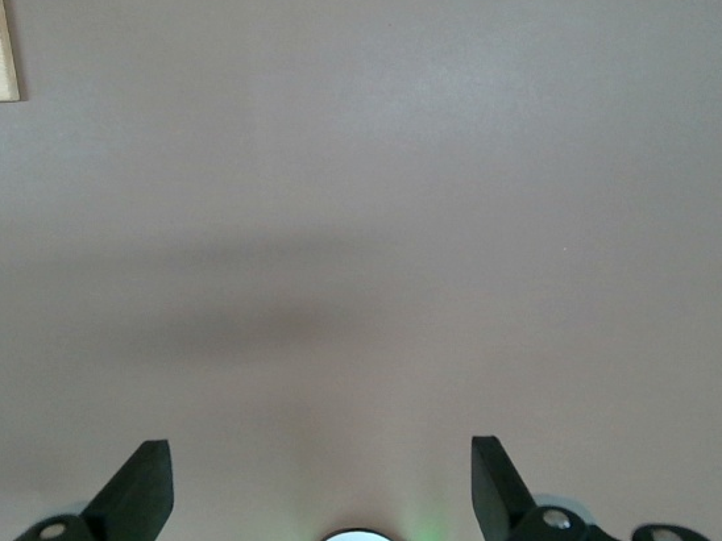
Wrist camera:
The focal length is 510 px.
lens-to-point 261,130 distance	24in
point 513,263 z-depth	25in
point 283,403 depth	27in
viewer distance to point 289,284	25in
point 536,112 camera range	23in
